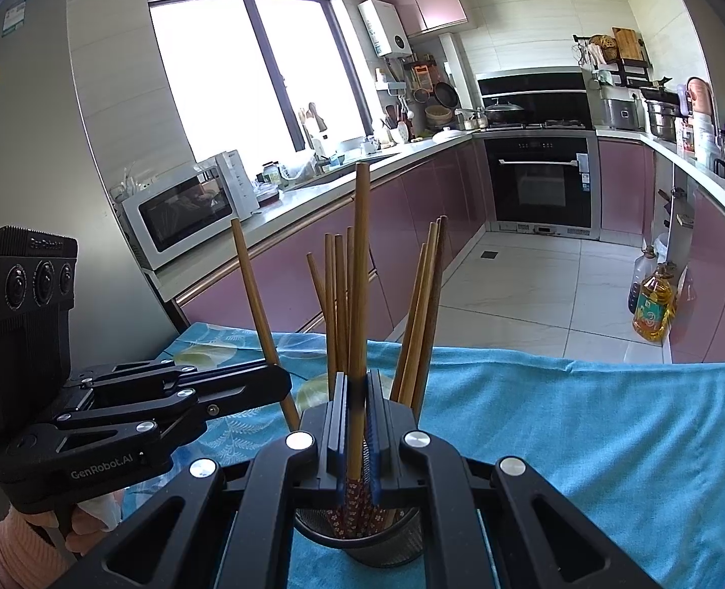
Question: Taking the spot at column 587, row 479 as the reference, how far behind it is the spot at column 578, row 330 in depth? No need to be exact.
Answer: 1008mm

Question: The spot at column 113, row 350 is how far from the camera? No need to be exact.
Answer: 471mm

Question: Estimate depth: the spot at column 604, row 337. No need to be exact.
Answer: 1066mm

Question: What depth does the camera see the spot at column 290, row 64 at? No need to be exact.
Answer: 1535mm

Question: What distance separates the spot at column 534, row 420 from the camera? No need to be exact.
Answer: 227mm

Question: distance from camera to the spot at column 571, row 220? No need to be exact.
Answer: 1756mm

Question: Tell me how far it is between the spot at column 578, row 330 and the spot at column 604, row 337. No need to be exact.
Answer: 139mm

